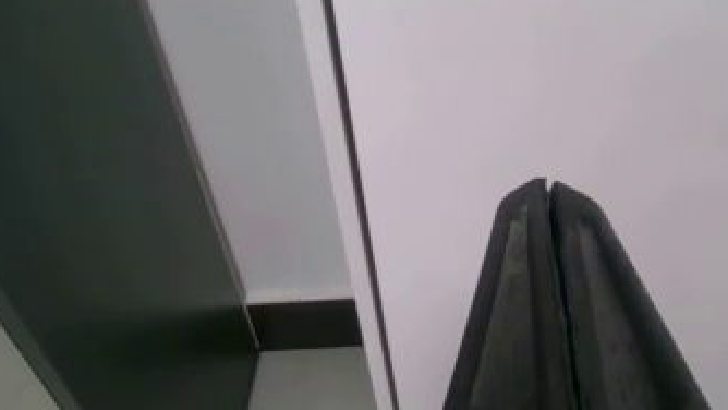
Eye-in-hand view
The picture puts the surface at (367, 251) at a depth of 29 centimetres.
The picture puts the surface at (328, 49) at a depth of 24 centimetres.
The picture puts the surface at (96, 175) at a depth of 40 centimetres.
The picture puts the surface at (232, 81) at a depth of 50 centimetres.
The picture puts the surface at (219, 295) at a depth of 56 centimetres.
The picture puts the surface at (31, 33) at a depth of 35 centimetres.
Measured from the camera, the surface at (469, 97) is 24 centimetres away.
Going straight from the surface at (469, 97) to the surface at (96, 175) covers 23 centimetres.
